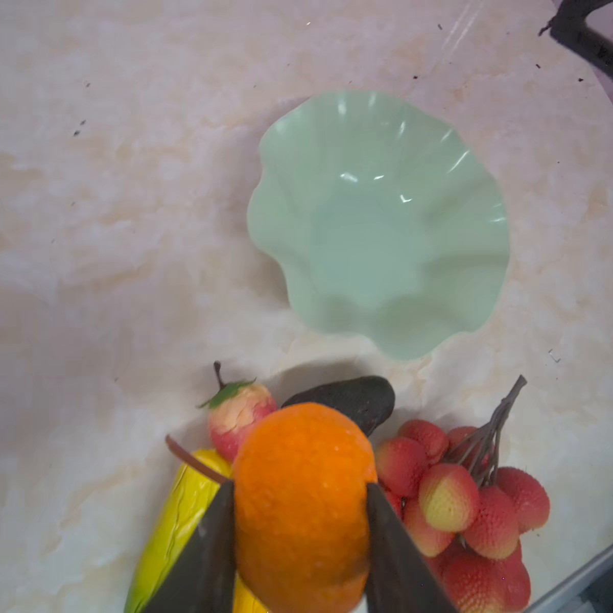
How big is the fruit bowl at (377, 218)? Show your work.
True size ~ 21.7 cm
Edge pixels: (307, 100), (449, 336)
Apparent size = sqrt((449 - 307)**2 + (336 - 100)**2) = 275 px
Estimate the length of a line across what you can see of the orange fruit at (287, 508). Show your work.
True size ~ 3.2 cm
Edge pixels: (235, 508), (366, 508)
Apparent size = 366 - 235 = 131 px
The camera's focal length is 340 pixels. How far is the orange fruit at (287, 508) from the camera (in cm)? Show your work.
Depth = focal length * true size / apparent size = 340 * 3.2 / 131 = 8.3 cm
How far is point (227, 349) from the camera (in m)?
0.290
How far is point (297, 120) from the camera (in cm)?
29.1
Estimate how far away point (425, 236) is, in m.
0.345
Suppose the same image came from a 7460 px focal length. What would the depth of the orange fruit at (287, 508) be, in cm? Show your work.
Depth = focal length * true size / apparent size = 7460 * 3.2 / 131 = 182.2 cm
